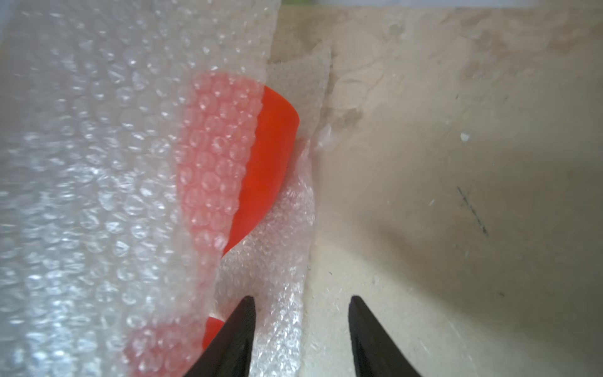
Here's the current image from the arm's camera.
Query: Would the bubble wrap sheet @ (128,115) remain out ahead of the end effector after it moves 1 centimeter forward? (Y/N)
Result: Y.
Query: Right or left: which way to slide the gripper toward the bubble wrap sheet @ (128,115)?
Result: Left.
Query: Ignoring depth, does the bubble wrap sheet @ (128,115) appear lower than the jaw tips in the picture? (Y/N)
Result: N.
